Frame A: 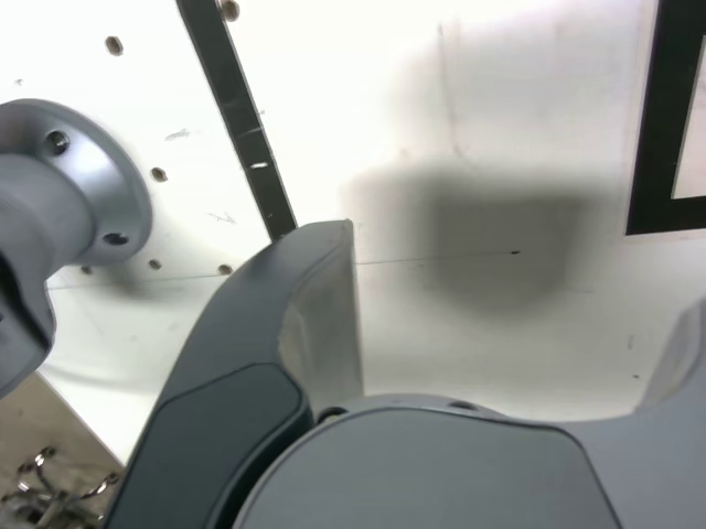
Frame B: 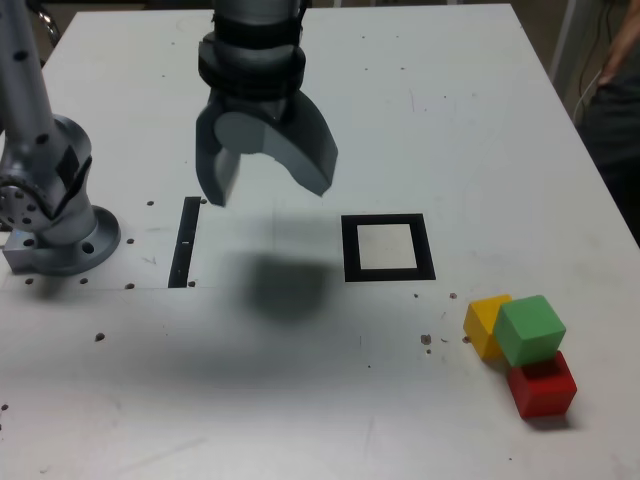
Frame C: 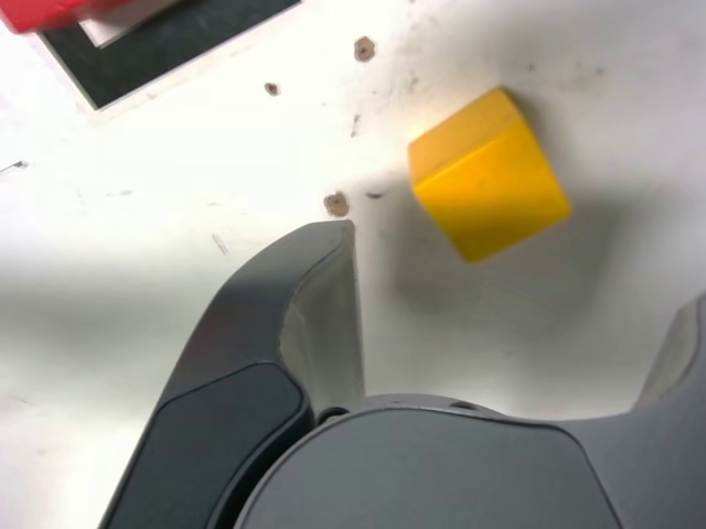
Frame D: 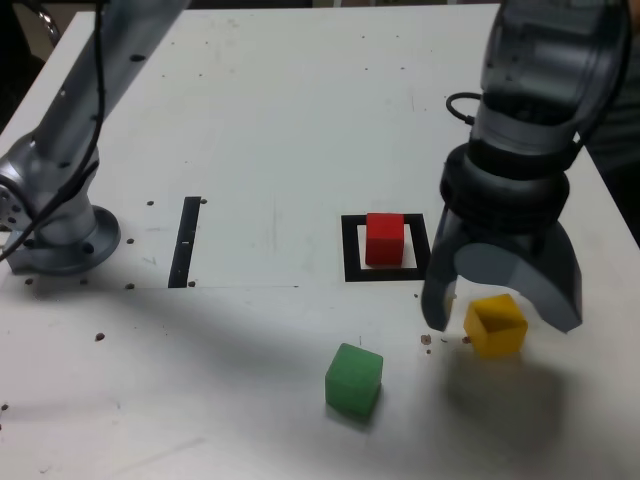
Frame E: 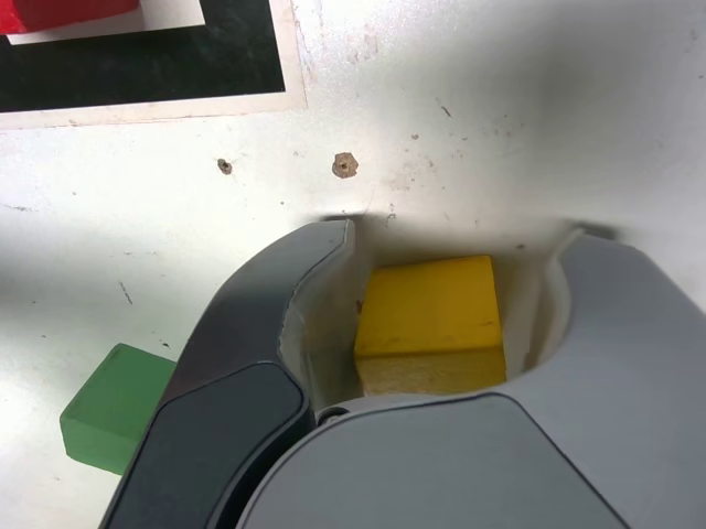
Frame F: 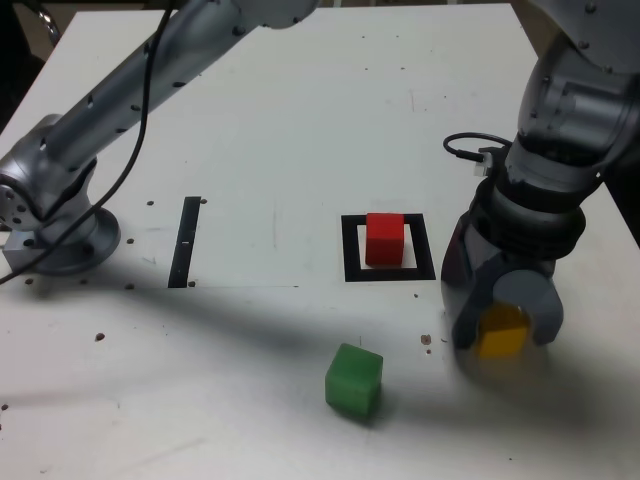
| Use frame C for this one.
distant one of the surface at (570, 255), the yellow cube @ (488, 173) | the surface at (570, 255) |
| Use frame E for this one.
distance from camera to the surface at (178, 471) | 0.061 m |
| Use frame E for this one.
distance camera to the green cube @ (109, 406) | 0.182 m |
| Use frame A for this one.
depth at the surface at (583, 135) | 0.191 m |
